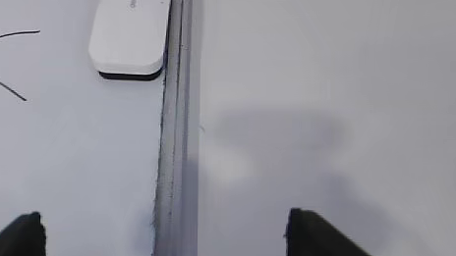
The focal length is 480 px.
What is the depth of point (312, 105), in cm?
40.0
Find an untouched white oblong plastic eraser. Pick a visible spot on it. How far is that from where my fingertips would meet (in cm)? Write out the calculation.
Where the fingertips would meet: at (163, 244), depth ≈ 12.1 cm
Untouched white oblong plastic eraser: at (128, 40), depth ≈ 39.7 cm
Ahead = object depth - fingertip depth = 39.7 - 12.1 = 27.6 cm
Right of the fingertips ≈ -3.2 cm
Down from the fingertips ≈ -11.0 cm
Distance = sqrt(ahead^2 + right^2 + down^2) = sqrt(27.6^2 + (-3.2)^2 + (-11.0)^2) = 29.9 cm
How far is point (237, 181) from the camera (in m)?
0.364
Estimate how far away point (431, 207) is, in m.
0.350
